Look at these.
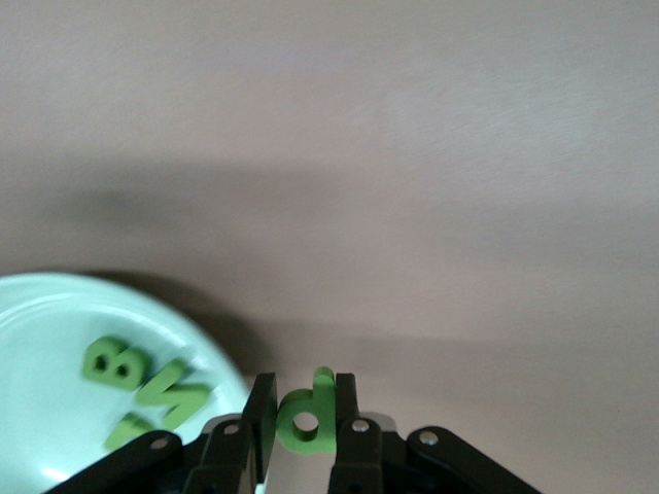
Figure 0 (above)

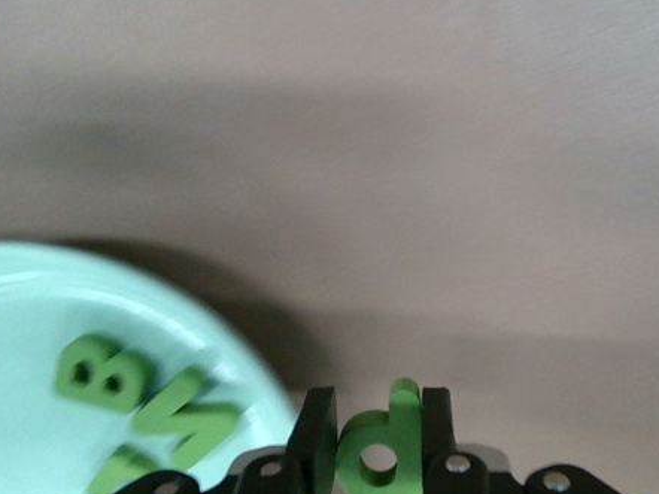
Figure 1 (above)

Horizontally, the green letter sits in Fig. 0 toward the left.
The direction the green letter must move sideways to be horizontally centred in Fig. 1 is right.
